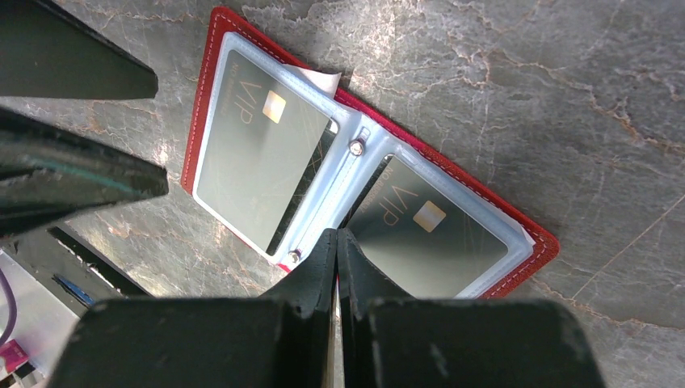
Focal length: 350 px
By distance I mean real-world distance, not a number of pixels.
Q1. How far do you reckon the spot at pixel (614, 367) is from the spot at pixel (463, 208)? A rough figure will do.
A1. around 83 mm

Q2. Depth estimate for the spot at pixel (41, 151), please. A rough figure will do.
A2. around 95 mm

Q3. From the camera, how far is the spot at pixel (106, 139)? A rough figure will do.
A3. around 224 mm

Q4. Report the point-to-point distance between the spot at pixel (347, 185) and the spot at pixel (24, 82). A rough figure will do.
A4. around 131 mm

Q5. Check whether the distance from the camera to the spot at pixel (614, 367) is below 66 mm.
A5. no

